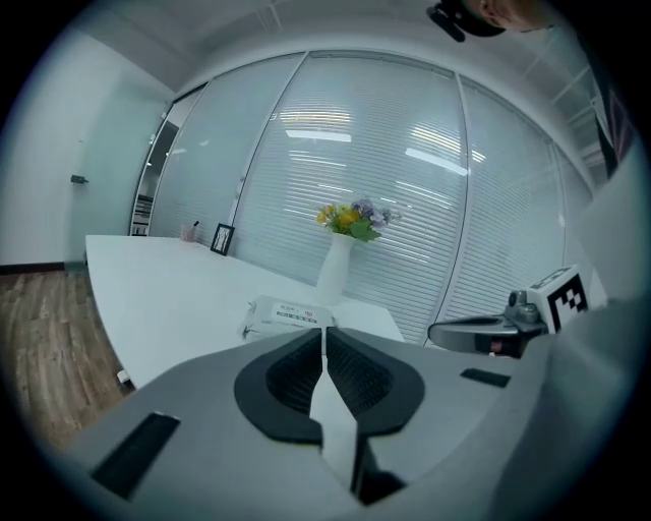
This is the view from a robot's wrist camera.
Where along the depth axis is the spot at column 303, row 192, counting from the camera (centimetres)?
68.0 centimetres
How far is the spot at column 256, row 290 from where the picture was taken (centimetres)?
45.4 centimetres
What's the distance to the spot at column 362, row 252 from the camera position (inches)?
25.1 inches
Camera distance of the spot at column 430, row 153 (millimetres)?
553 millimetres
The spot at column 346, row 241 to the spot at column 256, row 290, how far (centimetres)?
32.4 centimetres
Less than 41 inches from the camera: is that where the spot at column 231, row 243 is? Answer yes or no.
Yes
